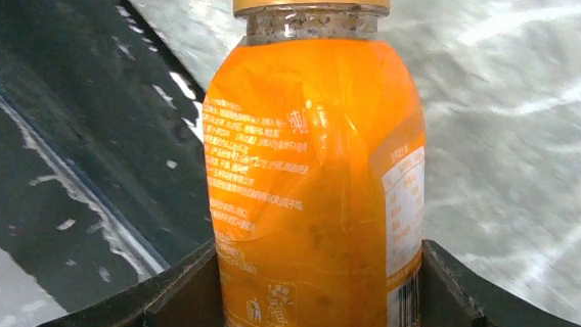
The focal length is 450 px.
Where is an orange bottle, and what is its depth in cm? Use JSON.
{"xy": [313, 118], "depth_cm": 9.4}
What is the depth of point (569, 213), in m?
0.16
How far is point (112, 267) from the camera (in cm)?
18.7
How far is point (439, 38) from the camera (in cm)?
14.5
